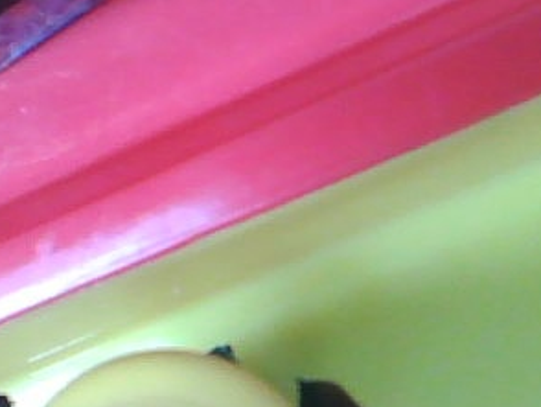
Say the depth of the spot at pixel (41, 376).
About 0.187 m.
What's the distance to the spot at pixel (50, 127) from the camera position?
0.188 m.
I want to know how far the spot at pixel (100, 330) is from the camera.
It's about 0.183 m away.
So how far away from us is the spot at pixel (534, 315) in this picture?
Close to 0.182 m.
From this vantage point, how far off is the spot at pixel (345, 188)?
Roughly 0.176 m.
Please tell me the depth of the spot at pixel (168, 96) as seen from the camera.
Estimated at 0.187 m.
